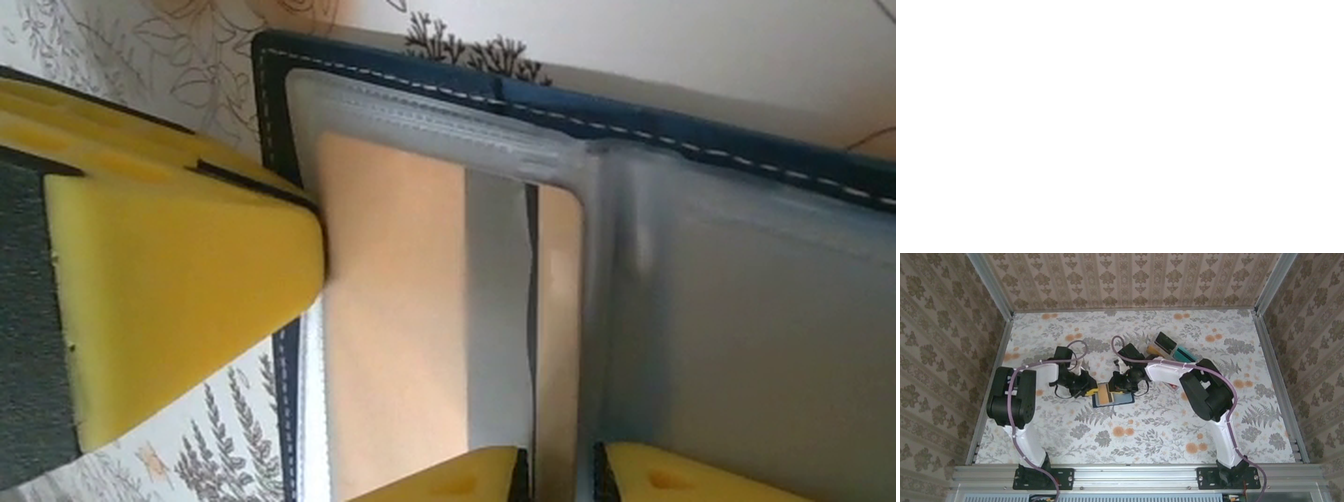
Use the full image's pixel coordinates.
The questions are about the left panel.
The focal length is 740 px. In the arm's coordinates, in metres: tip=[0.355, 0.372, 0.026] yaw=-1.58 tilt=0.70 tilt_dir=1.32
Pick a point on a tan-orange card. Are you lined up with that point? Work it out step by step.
Tan-orange card: pixel (394, 313)
Where the gripper would land if lowered straight down: (574, 466)
Error right in the picture ≈ -0.036 m
Error up in the picture ≈ 0.011 m
Picture right, in the arm's axes = (cos(yaw), sin(yaw)) = (cos(-1.58), sin(-1.58)) = (-0.009, -1.000)
Picture up, in the arm's axes = (-sin(yaw), cos(yaw)) = (1.000, -0.009)
Move = error right × picture right + error up × picture up = -0.036 × (-0.009, -1.000) + 0.011 × (1.000, -0.009) = (0.011, 0.036) m
Goal = tip + move = (0.355, 0.372) + (0.011, 0.036) = (0.366, 0.408) m
Length of the move = √(0.011² + 0.036²) = 0.038 m
Lined up (within 0.02 m)? 0.038 ≥ 0.02, so no
